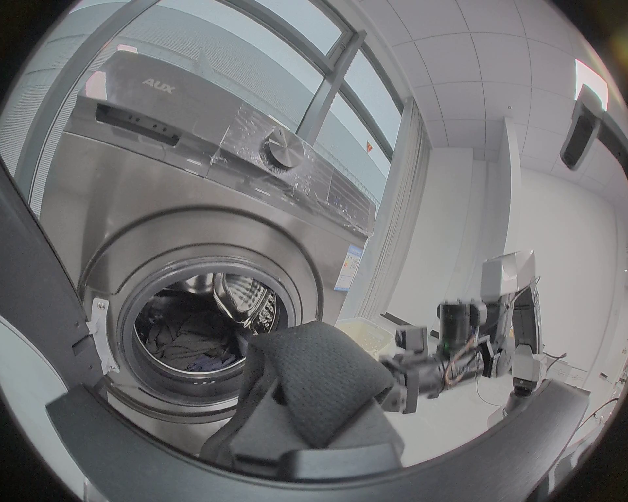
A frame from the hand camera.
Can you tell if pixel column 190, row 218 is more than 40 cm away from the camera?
no
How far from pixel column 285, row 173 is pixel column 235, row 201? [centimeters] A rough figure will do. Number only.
8
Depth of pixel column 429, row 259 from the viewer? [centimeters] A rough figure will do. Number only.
201
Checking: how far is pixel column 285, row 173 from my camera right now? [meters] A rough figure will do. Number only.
0.23
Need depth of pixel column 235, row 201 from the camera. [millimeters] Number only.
205
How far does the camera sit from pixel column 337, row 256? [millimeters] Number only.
365
